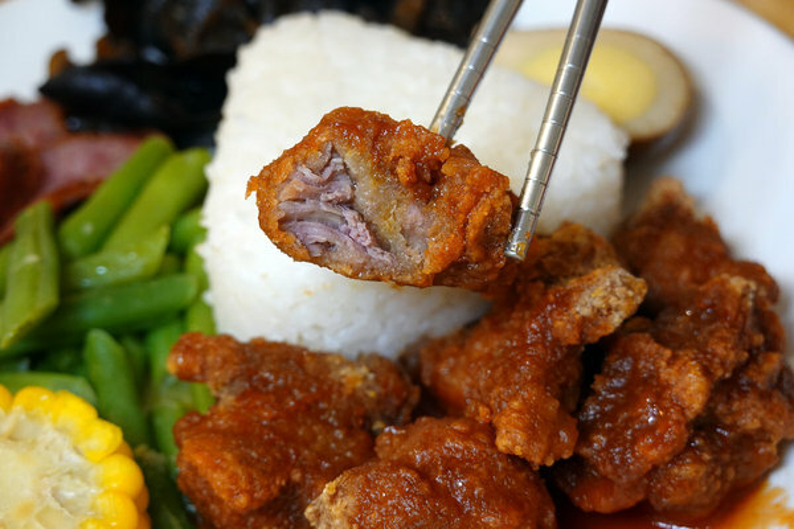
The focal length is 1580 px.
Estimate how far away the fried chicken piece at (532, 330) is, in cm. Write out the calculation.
Opposite edges: (448, 413), (615, 252)
Actual size: about 5.3 cm
Size in the image = sqrt((615 - 448)^2 + (413 - 252)^2) = 232 px
Distance from the camera = focal length * actual size / size in the image = 1580 * 5.3 / 232 = 36.1 cm
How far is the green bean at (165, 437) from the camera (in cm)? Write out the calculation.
Opposite edges: (182, 406), (171, 473)
Actual size: about 1.5 cm
Size in the image = sqrt((182 - 171)^2 + (473 - 406)^2) = 68 px
Distance from the camera = focal length * actual size / size in the image = 1580 * 1.5 / 68 = 34.9 cm
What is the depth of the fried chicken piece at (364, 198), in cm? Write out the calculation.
Opposite edges: (245, 191), (508, 261)
Actual size: about 6.0 cm
Size in the image = sqrt((508 - 245)^2 + (261 - 191)^2) = 272 px
Distance from the camera = focal length * actual size / size in the image = 1580 * 6.0 / 272 = 34.9 cm
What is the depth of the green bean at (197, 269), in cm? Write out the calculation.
Opposite edges: (193, 244), (202, 290)
Actual size: about 1.2 cm
Size in the image = sqrt((202 - 193)^2 + (290 - 244)^2) = 47 px
Distance from the camera = focal length * actual size / size in the image = 1580 * 1.2 / 47 = 40.3 cm
